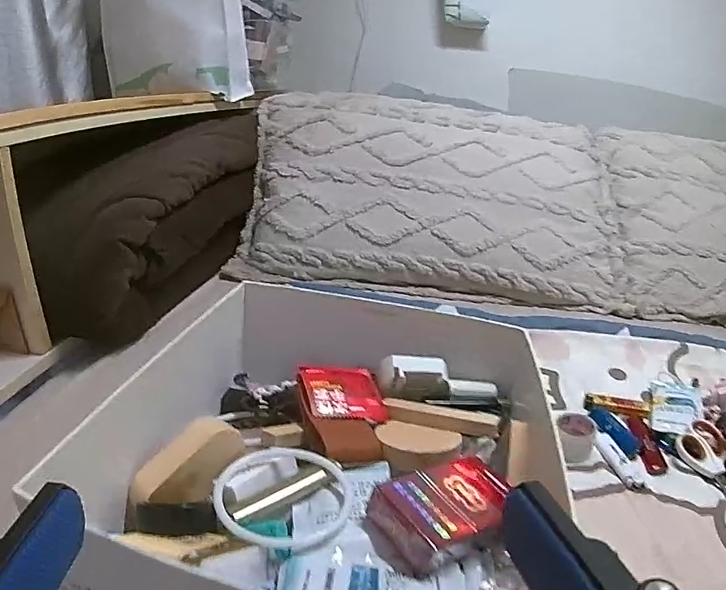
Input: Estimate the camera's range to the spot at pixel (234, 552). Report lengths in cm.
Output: It's 21.8 centimeters away.
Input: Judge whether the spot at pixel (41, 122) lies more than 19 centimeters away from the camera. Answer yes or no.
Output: yes
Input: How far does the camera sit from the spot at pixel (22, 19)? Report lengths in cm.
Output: Around 66.9 centimeters.
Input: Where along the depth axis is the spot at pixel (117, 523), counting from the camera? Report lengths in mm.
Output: Approximately 267 millimeters.
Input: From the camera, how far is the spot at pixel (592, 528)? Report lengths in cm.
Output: I'd say 34.0 centimeters.
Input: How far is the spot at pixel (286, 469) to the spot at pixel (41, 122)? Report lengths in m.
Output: 0.462 meters
